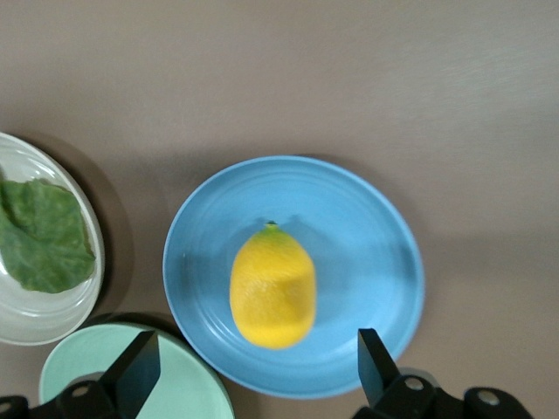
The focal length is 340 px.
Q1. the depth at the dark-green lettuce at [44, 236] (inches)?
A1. It's 12.1 in away.

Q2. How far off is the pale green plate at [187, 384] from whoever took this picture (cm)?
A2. I'd say 32.2 cm.

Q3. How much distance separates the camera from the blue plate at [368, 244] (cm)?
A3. About 25.9 cm from the camera.

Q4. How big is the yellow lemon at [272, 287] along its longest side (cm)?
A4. 9.2 cm, roughly.

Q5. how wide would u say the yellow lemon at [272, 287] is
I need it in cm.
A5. About 6.1 cm.

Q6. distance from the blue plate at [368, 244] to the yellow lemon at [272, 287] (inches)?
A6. Roughly 3.3 in in a straight line.

